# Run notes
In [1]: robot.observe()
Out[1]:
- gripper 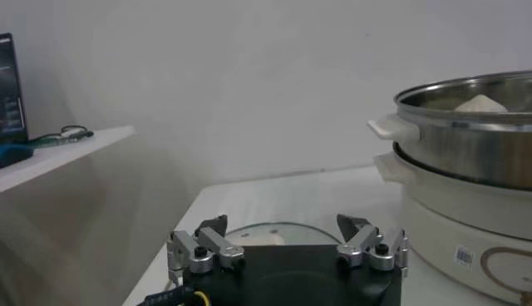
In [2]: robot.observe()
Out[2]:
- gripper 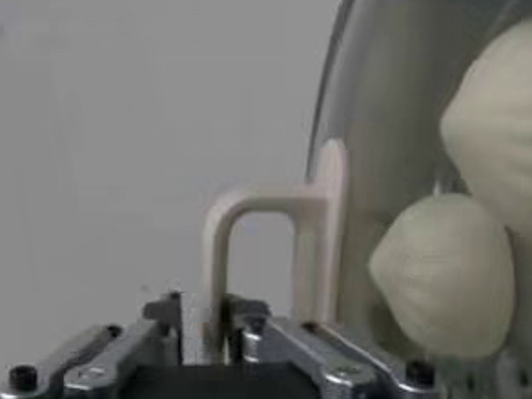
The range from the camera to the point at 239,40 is 52.2 cm.
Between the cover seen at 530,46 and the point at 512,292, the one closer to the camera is the cover seen at 530,46.
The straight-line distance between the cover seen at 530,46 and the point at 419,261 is 10.0 cm.
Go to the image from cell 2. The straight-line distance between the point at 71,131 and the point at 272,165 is 18.2 cm.
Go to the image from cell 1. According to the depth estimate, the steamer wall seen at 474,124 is 25.7 cm from the camera.
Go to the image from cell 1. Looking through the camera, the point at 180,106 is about 71.3 cm away.
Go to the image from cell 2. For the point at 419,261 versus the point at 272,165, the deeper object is the point at 272,165.
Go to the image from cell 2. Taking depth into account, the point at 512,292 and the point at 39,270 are 40.5 cm apart.
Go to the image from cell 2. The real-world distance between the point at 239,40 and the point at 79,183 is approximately 19.1 cm.
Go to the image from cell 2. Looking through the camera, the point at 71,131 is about 51.4 cm away.
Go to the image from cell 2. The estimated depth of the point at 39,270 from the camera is 53.0 cm.
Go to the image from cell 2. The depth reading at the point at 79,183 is 52.2 cm.
